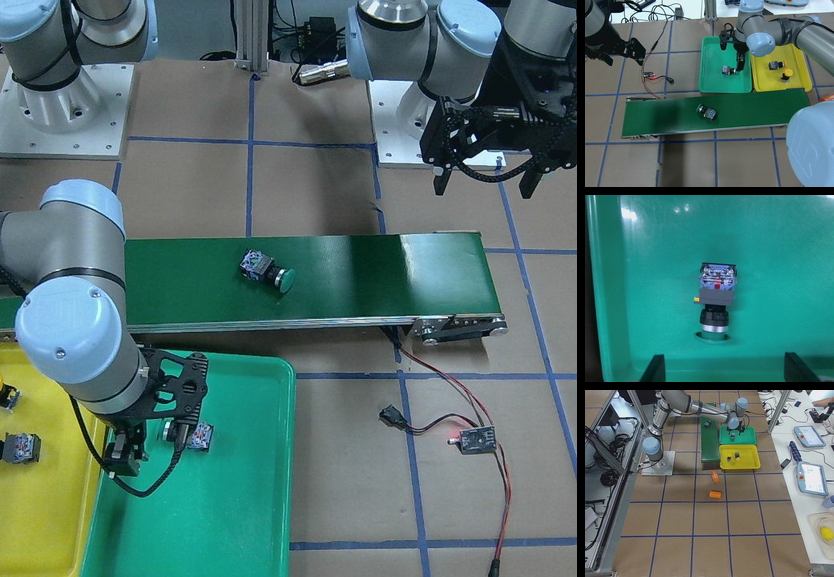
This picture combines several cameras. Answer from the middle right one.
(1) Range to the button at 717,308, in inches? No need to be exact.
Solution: Roughly 7 in
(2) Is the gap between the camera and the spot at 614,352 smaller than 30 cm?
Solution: Yes
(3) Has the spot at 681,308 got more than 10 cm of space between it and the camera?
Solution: Yes
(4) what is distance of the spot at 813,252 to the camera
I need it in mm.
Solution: Roughly 202 mm
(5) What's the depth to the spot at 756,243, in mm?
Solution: Roughly 205 mm
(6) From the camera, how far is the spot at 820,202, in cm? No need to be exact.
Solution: Roughly 20 cm
